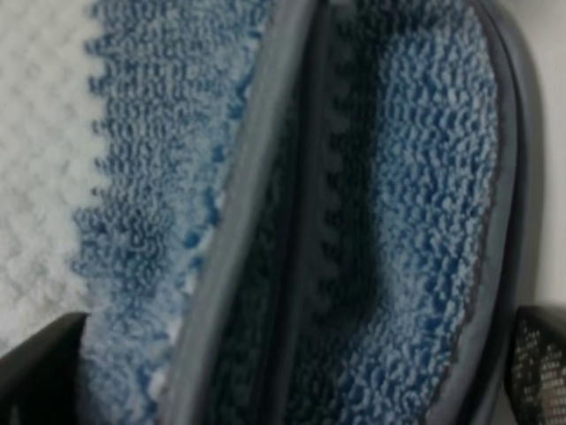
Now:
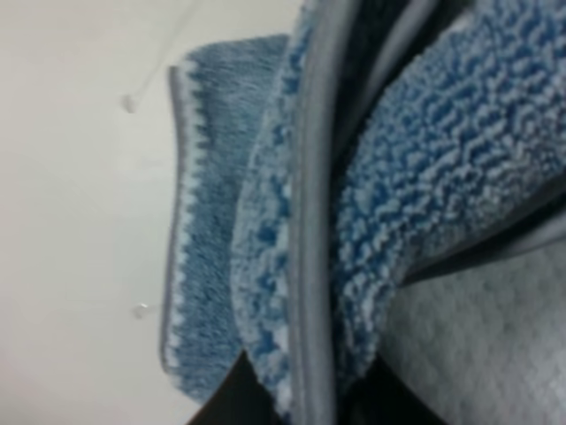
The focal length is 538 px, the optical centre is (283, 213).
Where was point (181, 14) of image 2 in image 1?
out of view
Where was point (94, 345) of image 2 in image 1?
out of view
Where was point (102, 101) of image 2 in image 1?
out of view
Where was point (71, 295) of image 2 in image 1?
out of view
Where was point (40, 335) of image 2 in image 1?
out of view
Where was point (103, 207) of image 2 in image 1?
out of view
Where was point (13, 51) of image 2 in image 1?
out of view
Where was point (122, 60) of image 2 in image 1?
out of view
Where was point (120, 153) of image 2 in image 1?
out of view
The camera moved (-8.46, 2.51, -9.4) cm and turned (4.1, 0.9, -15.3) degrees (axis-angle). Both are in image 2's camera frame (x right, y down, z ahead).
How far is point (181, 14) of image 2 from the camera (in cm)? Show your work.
In image 1: out of view, so can't triangulate
Depth ~ 26.0 cm
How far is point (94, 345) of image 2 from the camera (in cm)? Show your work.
In image 1: out of view, so can't triangulate
Depth ~ 25.7 cm
